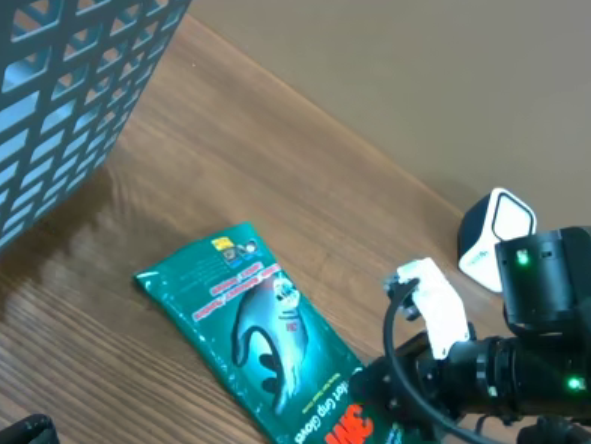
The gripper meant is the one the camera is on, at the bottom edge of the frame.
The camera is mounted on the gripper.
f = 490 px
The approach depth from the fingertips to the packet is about 27 cm.
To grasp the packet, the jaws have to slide left.
